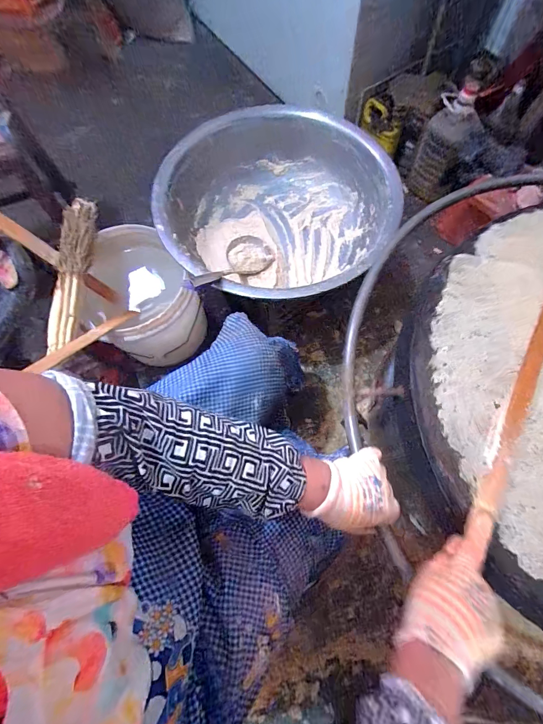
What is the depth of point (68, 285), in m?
0.628
